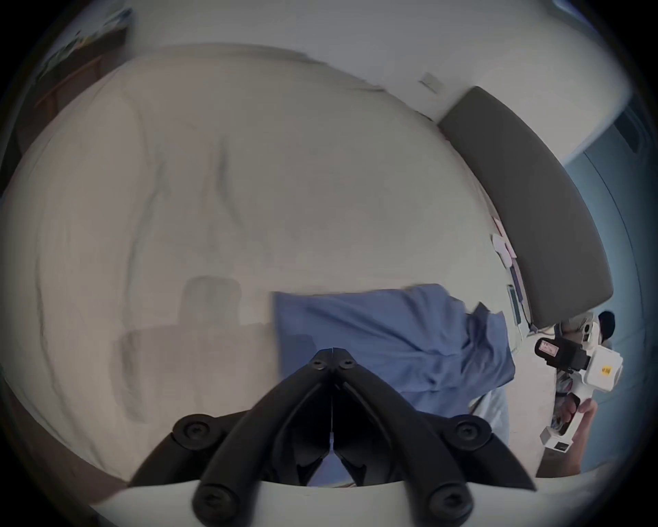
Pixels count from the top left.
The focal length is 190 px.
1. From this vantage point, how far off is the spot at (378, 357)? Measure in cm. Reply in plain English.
19.3 cm.
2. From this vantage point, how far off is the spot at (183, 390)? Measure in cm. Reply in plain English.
10.8 cm.
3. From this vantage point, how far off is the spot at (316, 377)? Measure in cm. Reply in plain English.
7.6 cm.
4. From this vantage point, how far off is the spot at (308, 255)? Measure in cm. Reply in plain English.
21.0 cm.
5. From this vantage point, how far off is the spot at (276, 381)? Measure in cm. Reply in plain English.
14.4 cm.
